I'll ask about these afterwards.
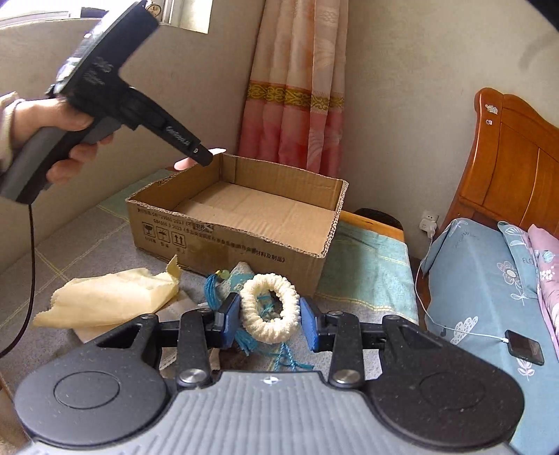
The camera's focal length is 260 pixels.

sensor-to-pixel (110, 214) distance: 40 cm
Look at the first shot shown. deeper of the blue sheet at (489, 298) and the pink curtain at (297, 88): the pink curtain
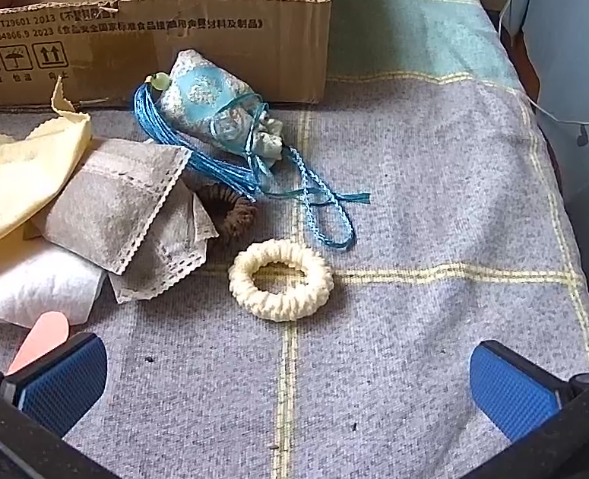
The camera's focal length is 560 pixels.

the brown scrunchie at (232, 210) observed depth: 27 cm
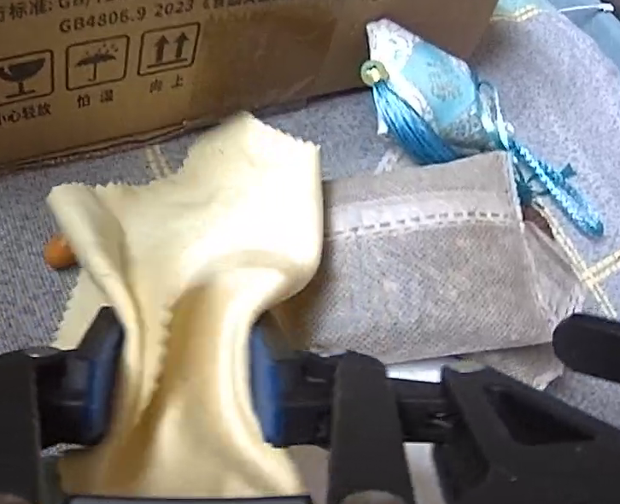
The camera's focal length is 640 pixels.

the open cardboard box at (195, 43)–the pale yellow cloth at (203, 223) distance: 6 cm
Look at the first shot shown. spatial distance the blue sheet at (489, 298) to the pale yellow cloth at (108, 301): 80 cm
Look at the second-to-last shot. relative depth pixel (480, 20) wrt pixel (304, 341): 17 cm
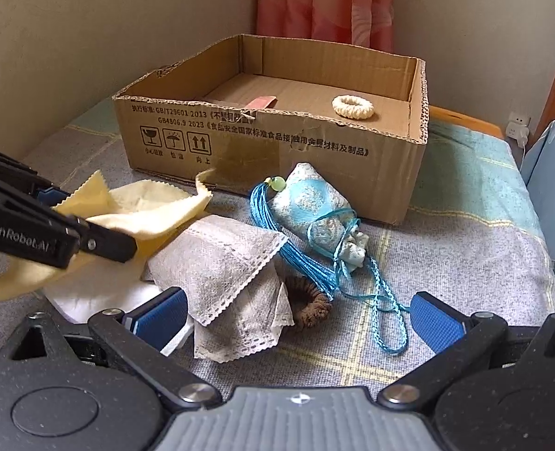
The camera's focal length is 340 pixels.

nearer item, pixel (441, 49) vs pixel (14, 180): pixel (14, 180)
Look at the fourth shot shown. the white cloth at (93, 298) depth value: 18 cm
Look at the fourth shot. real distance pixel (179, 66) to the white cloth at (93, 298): 26 cm
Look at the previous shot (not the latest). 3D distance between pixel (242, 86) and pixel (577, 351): 15 cm
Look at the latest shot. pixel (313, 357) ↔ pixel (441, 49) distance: 117 cm
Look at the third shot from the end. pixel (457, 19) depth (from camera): 42 cm
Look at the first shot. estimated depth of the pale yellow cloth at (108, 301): 21 cm
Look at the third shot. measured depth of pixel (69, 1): 15 cm
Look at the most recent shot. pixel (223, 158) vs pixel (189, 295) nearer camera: pixel (189, 295)
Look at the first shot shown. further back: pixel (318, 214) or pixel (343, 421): pixel (318, 214)
